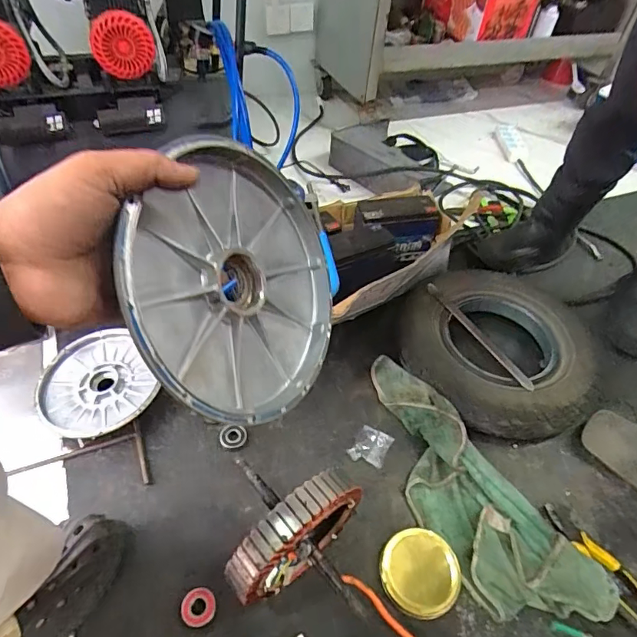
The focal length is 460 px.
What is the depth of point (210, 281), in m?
0.368
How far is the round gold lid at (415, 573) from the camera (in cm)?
69.9
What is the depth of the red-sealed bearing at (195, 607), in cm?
64.6
